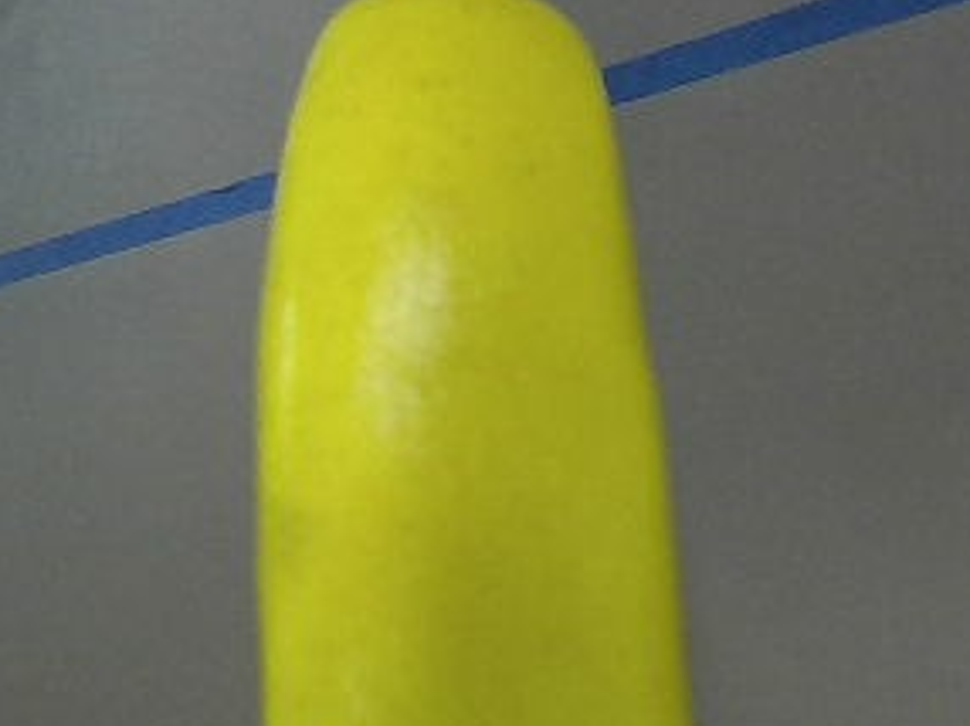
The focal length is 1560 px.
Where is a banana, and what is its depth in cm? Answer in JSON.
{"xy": [476, 680], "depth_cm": 10.9}
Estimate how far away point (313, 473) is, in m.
0.117
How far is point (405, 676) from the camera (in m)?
0.109
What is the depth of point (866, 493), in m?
0.332
